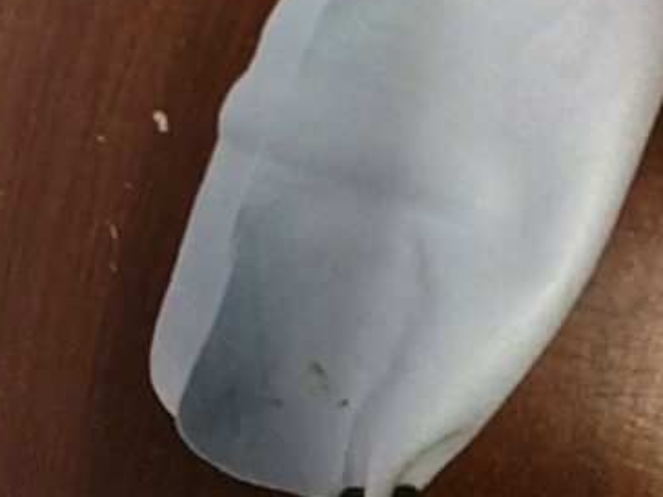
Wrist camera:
Given point [179, 308] and point [467, 131], return the one closer to the camera. Reply in plain English.

I'd say point [467, 131].

Given point [414, 395] and point [81, 166], return the one closer to the camera. Reply in plain English.

I'd say point [414, 395].

Given point [152, 195] and point [499, 465], return the one closer to the camera. Reply in plain English.

I'd say point [499, 465].

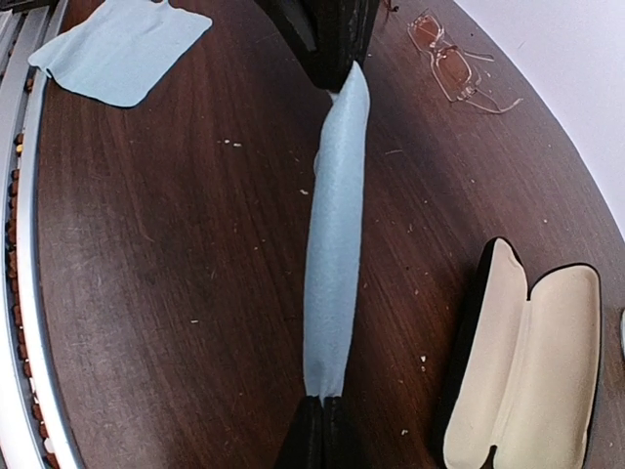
Given point [351, 387] and point [57, 351], return the one closer to the camera. Reply in plain English.

I'd say point [57, 351].

Given point [356, 122] and point [272, 404], return the one closer to the camera. Reply in plain English.

I'd say point [356, 122].

Given point [367, 157] and point [238, 392], return the one closer to the camera. Reply in plain English.

I'd say point [238, 392].

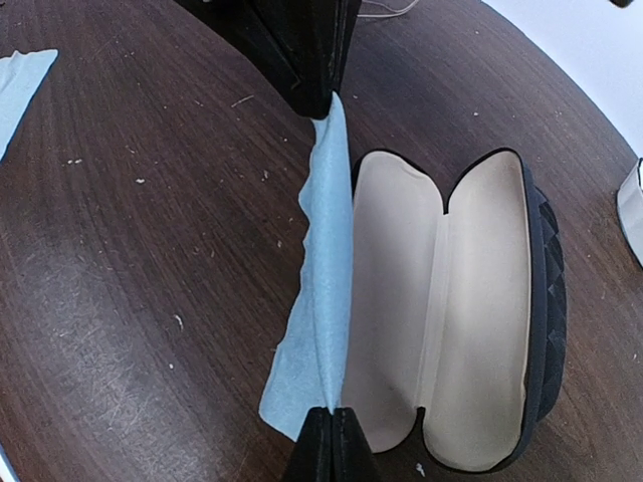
Given point [149, 157] and point [37, 269], return the one closer to the camera. Reply in plain English.

I'd say point [37, 269].

Given point [59, 170] and point [585, 83], return the one closer to the camera. Reply in plain English.

I'd say point [59, 170].

Given point [359, 131] and point [404, 415], return the one closer to the camera. Reply in plain English.

I'd say point [404, 415].

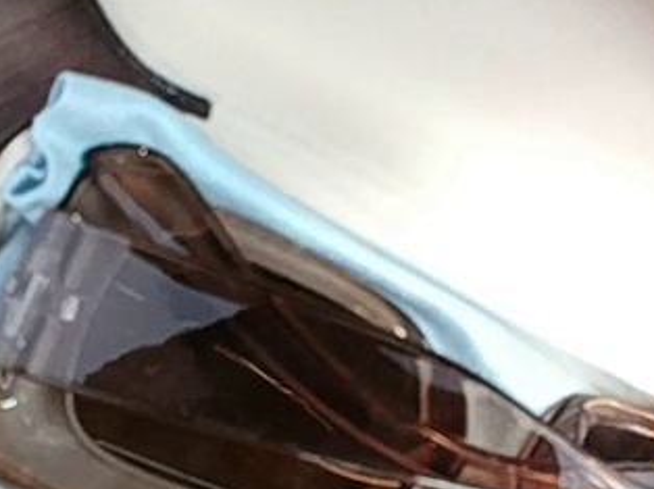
Given point [11, 319] and point [615, 298], return the one closer to the camera. Reply in plain English.

I'd say point [11, 319].

